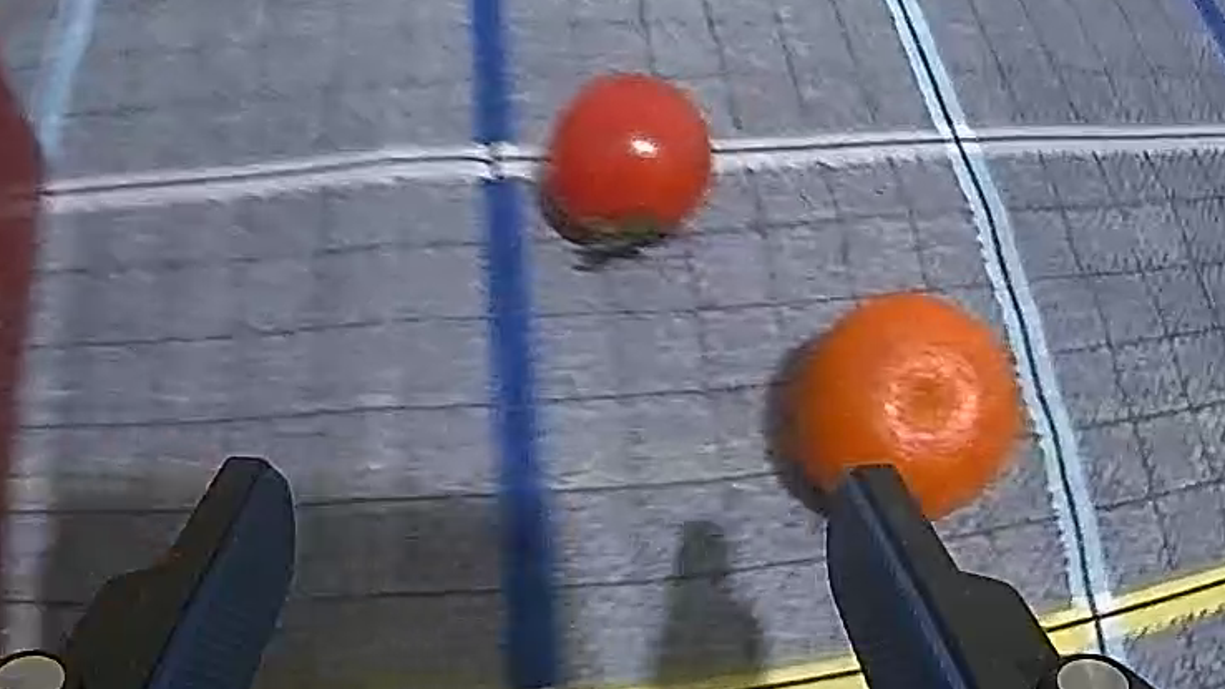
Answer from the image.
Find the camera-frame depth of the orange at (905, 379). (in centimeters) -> 15.3 cm
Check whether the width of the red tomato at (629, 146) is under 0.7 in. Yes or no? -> no
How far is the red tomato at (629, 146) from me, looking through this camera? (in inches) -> 7.1 in
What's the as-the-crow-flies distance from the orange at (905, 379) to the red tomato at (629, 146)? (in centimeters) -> 6.3 cm
